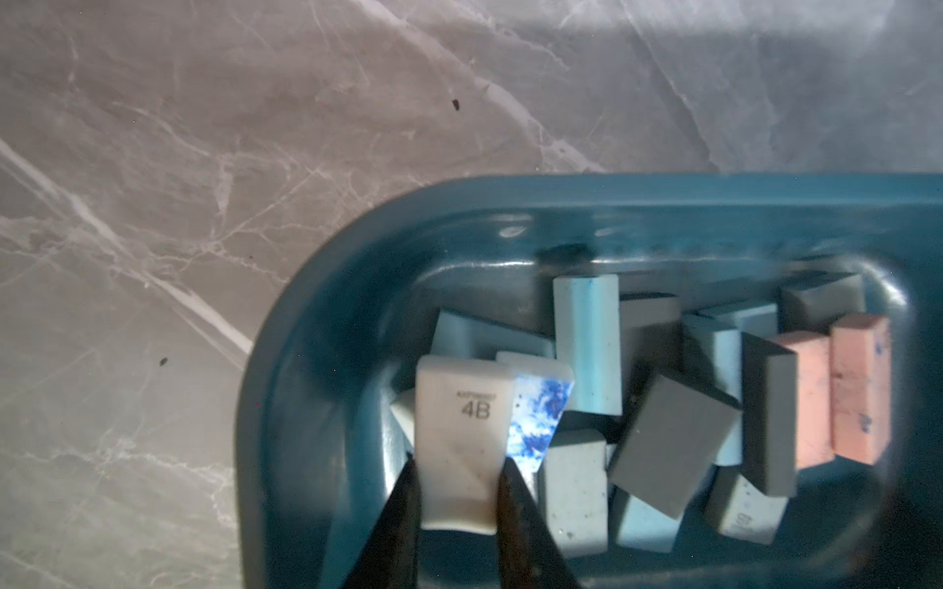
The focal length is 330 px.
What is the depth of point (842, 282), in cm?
12.4
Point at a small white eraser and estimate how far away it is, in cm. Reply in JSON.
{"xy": [463, 389], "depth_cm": 8.0}
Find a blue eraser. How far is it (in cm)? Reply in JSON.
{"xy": [584, 297], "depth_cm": 11.0}
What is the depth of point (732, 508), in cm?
13.1
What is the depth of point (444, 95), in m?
0.119
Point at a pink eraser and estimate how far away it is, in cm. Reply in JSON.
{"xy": [810, 344], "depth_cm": 11.4}
